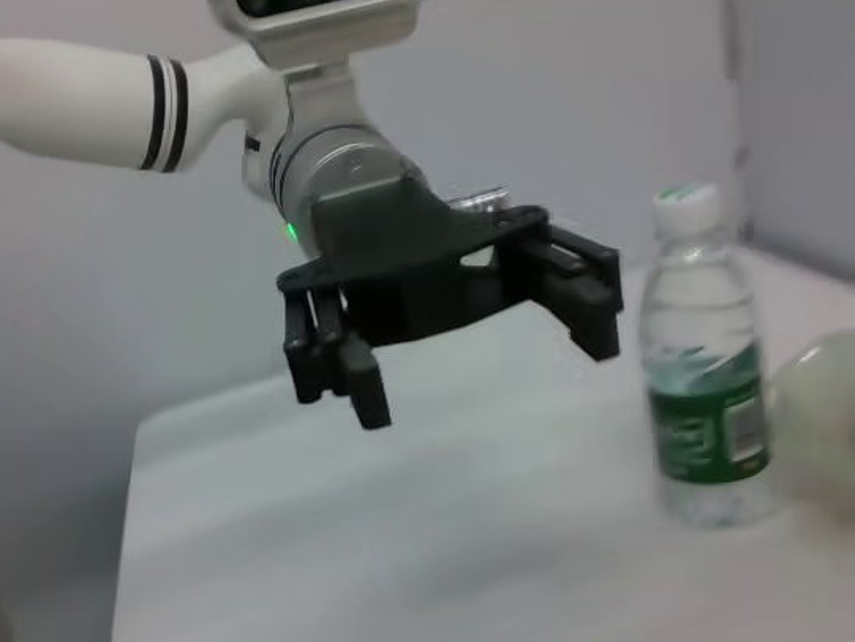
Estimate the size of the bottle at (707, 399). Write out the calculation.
True size ≈ 18.4 cm
Edge pixels: (679, 188), (725, 527)
Size in pixels = √((725 − 679)² + (527 − 188)²) = 342 px
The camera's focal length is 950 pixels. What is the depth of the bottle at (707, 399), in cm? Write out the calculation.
Depth = focal length × true size ÷ size in pixels = 950 × 18.4 ÷ 342 = 51.1 cm
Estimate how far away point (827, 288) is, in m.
0.784
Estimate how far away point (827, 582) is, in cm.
45.9
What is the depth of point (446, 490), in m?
0.628
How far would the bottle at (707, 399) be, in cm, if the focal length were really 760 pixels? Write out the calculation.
Depth = focal length × true size ÷ size in pixels = 760 × 18.4 ÷ 342 = 40.9 cm
